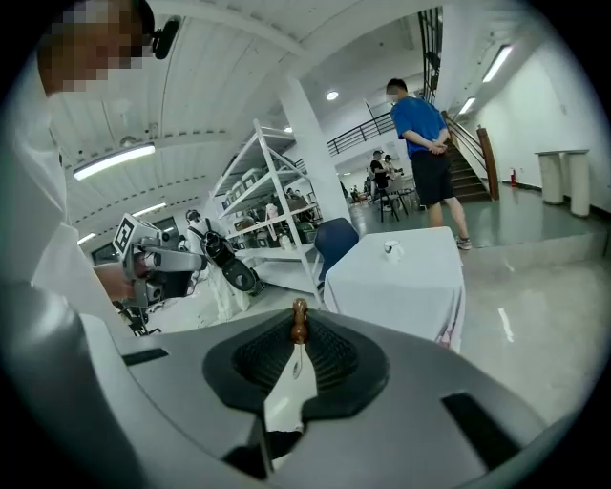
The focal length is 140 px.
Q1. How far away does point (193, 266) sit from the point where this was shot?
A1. 19.6 cm

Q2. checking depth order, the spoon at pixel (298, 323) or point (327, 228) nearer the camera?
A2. the spoon at pixel (298, 323)

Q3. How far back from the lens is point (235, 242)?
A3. 299.5 cm

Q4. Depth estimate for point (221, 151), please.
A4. 275.7 cm

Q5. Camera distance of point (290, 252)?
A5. 165.6 cm

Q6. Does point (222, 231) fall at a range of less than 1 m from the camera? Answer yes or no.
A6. no

